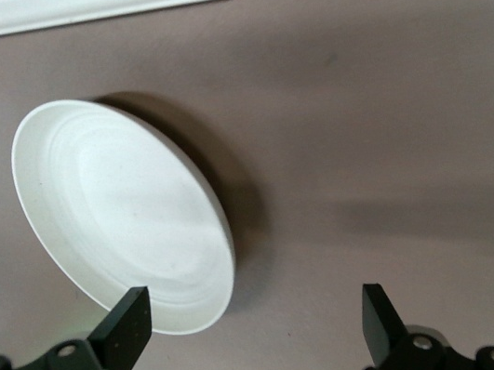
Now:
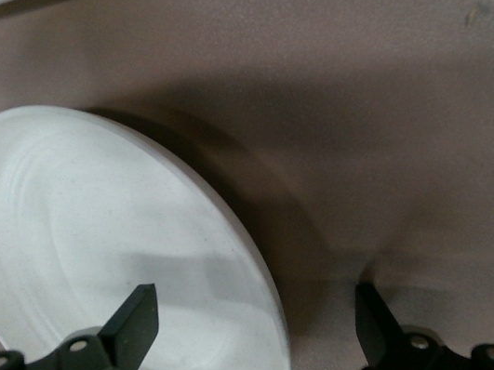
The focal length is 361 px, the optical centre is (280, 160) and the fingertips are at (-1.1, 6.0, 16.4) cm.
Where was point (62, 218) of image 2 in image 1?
[88, 171]
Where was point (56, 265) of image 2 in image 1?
[83, 202]
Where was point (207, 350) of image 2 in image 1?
[189, 258]
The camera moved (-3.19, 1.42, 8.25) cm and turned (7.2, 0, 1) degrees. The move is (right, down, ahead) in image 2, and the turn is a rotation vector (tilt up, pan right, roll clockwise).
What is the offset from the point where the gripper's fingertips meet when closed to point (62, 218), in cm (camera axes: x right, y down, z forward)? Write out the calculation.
Same point in image 1: (88, 171)
Lens distortion: small
Without the rotation = (88, 171) rotated by (-7.2, 0, -1) degrees = (86, 220)
Parallax in x = 86 − 62 = 24 px
Pixels from centre = 86 − 280 = -194 px
Depth = (focal length × move right − pixels from centre × move ahead) / parallax = (361 × (-3.19) − (-194) × 8.25) / 24 = (-1151.59 − (-1600.5)) / 24 = 448.91 / 24 = 18.7 cm
Right of the camera ≈ -11.4 cm
Down from the camera ≈ 3.1 cm
From the fingertips = (right, down, depth) − fingertips = (-11.4, 3.1, 18.7) − (-1.1, 6.0, 16.4) = (-10.3, -2.9, 2.3) cm
Between the fingers? no
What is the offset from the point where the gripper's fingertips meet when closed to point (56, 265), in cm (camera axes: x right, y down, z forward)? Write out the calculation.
Same point in image 1: (83, 202)
Lens distortion: small
Without the rotation = (83, 202) rotated by (-7.2, 0, -1) degrees = (80, 252)
Parallax in x = 80 − 56 = 24 px
Pixels from centre = 80 − 280 = -200 px
Depth = (focal length × move right − pixels from centre × move ahead) / parallax = (361 × (-3.19) − (-200) × 8.25) / 24 = (-1151.59 − (-1650)) / 24 = 498.41 / 24 = 20.8 cm
Right of the camera ≈ -13.1 cm
Down from the camera ≈ 6.1 cm
From the fingertips = (right, down, depth) − fingertips = (-13.1, 6.1, 20.8) − (-1.1, 6.0, 16.4) = (-12.0, 0.1, 4.4) cm
Between the fingers? no
